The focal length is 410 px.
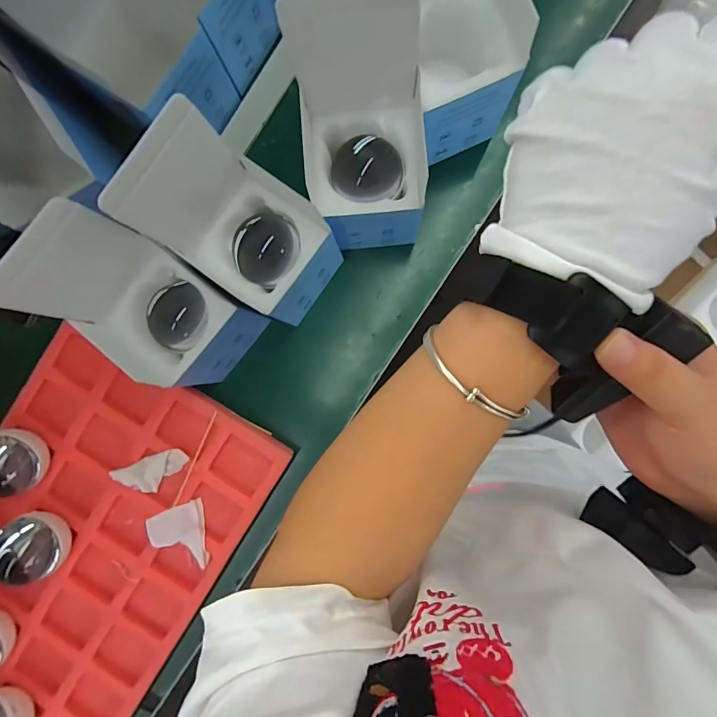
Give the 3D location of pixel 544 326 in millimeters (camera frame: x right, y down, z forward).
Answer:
(77, -13, 170)

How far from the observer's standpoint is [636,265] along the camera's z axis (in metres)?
0.16

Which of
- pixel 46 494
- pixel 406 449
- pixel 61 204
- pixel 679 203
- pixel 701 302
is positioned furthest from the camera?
pixel 701 302

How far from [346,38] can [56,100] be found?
0.36 meters

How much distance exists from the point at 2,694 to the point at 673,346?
2.507 ft

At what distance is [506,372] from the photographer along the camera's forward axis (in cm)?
18.0

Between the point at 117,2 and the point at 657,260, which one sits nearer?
the point at 657,260

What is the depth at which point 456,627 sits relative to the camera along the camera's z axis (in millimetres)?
176

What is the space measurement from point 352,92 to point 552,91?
23.0cm

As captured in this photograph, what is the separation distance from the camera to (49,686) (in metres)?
0.51

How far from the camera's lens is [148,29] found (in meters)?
0.46

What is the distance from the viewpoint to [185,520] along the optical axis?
1.642 ft

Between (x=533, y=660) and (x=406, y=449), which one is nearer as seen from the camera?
(x=533, y=660)

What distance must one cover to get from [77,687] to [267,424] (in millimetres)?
397

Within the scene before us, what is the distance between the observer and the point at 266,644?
17.7 centimetres

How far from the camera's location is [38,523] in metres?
0.46

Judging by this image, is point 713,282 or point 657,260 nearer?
point 657,260

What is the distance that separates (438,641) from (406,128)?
399 millimetres

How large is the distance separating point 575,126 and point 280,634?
244mm

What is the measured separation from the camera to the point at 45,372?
0.52m

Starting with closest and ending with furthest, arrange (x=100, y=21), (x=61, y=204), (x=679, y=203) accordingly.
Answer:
(x=679, y=203), (x=61, y=204), (x=100, y=21)

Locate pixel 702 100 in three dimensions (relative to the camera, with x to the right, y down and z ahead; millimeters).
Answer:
(119, -89, 142)

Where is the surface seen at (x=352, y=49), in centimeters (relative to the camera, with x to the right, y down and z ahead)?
(-0.4, -23.6, 31.4)
